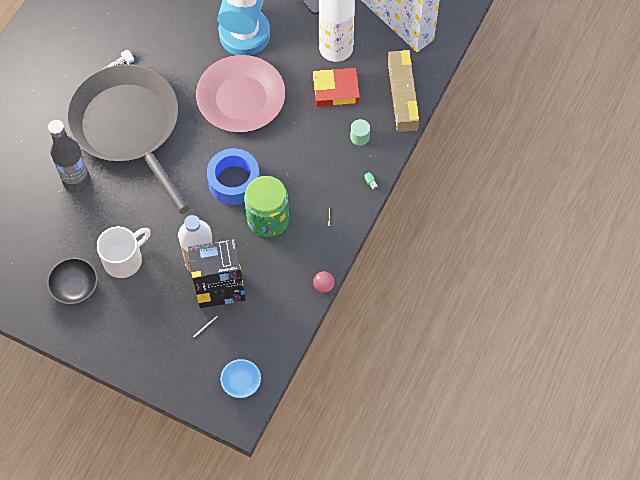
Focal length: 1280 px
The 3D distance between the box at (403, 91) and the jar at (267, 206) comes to 0.43m.
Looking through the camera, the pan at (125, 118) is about 2.80m away.
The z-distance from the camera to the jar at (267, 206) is 2.58m.
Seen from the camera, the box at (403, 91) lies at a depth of 2.78m.
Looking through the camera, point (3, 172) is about 2.75m away.
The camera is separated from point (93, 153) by 2.73m.
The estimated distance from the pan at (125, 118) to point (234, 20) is 0.32m.
